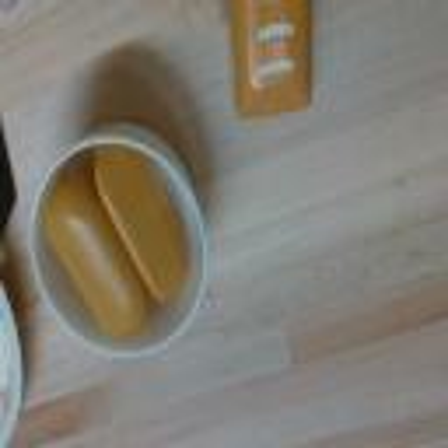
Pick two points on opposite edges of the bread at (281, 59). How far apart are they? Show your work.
True size: about 4.2 cm
Edge pixels: (236, 59), (309, 59)
Apparent size = 309 - 236 = 73 px
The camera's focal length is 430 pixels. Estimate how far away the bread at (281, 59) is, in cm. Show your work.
Distance from the camera = focal length * true size / apparent size = 430 * 4.2 / 73 = 24.7 cm
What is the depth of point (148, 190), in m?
0.277
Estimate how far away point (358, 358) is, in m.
0.369
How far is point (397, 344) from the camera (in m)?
0.363
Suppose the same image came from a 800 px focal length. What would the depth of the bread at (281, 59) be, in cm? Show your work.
Distance from the camera = focal length * true size / apparent size = 800 * 4.2 / 73 = 46.0 cm
